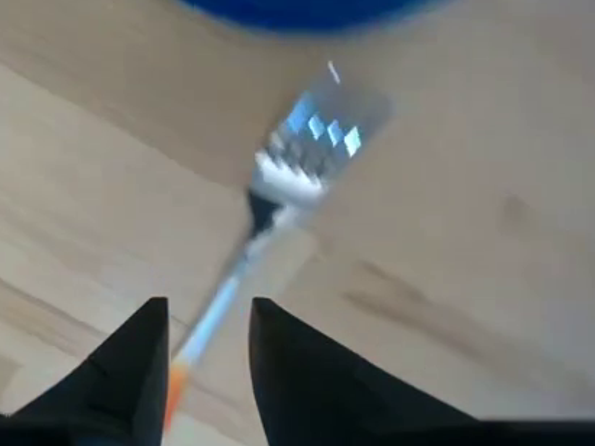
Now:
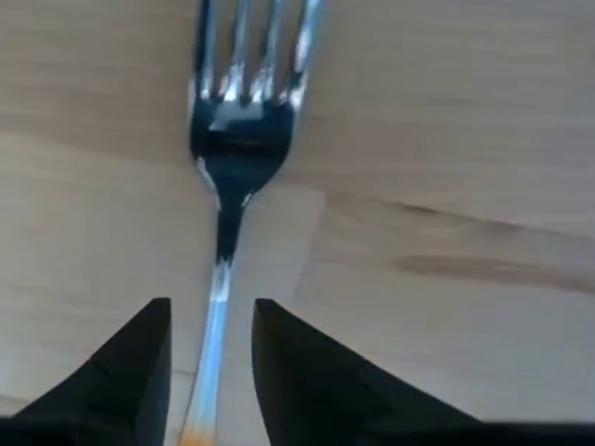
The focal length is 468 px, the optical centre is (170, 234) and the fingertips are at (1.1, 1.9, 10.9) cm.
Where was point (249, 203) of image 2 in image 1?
[270, 232]
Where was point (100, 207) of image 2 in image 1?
[171, 203]
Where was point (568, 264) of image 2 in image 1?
[443, 326]
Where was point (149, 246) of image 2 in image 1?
[192, 237]
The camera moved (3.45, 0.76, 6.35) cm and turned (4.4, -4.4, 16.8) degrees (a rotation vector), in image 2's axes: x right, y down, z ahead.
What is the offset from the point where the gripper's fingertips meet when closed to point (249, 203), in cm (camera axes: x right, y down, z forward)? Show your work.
In image 1: (270, 232)
Lens distortion: small
With the camera's turn undone = (270, 232) rotated by (-4.4, 4.4, -16.8) degrees = (308, 233)
Shift in x = 308 − 249 = 59 px
Pixels from centre = 308 − 170 = 138 px
Depth = (focal length × move right − pixels from centre × move ahead) / shift = (468 × 3.45 − 138 × 6.35) / 59 = (1614.6 − 876.3) / 59 = 738.3 / 59 = 12.5 cm
Right of the camera = (x − centre x) × depth / focal length = (249 − 170) × 12.5 / 468 = 2.1 cm
Down from the camera = (y − centre y) × depth / focal length = (203 − 234) × 12.5 / 468 = -0.8 cm
From the fingertips = (right, down, depth) − fingertips = (2.1, -0.8, 12.5) − (1.1, 1.9, 10.9) = (1.0, -2.7, 1.6) cm
Between the fingers? no
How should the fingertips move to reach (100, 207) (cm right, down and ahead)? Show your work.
In image 1: (171, 203)
Lens distortion: small
With the camera's turn undone = (171, 203) rotated by (-4.4, 4.4, -16.8) degrees = (203, 234)
Shift in x = 203 − 100 = 103 px
Pixels from centre = 203 − 170 = 33 px
Depth = (focal length × move right − pixels from centre × move ahead) / shift = (468 × 3.45 − 33 × 6.35) / 103 = (1614.6 − 209.55) / 103 = 1405.05 / 103 = 13.6 cm
Right of the camera = (x − centre x) × depth / focal length = (100 − 170) × 13.6 / 468 = -2.0 cm
Down from the camera = (y − centre y) × depth / focal length = (207 − 234) × 13.6 / 468 = -0.8 cm
From the fingertips = (right, down, depth) − fingertips = (-2.0, -0.8, 13.6) − (1.1, 1.9, 10.9) = (-3.1, -2.7, 2.7) cm
Between the fingers? no
